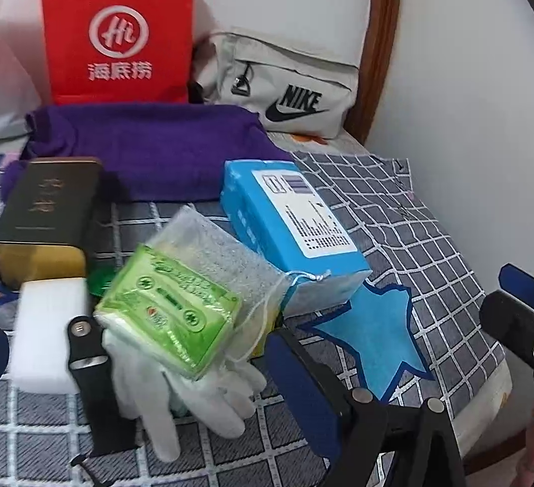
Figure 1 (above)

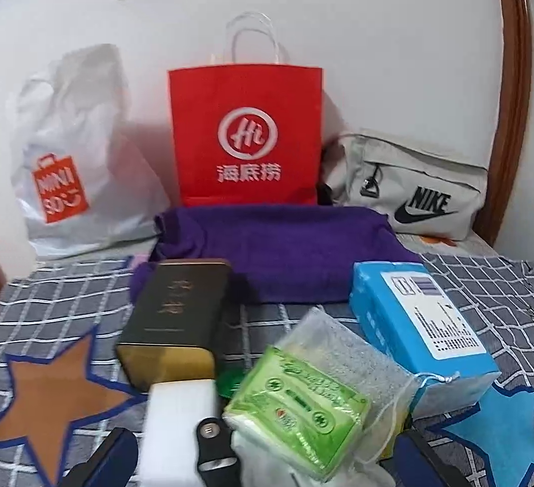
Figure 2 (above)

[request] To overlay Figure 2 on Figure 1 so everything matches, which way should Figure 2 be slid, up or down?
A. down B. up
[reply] B
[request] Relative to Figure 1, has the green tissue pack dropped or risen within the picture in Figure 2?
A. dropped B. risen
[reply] A
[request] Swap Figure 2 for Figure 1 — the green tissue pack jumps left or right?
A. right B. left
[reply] B
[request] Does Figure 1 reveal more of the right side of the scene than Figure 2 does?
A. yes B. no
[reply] A
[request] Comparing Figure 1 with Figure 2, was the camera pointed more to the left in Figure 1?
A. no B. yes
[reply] A
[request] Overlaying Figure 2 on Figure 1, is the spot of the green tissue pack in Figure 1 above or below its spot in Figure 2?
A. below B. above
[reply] B
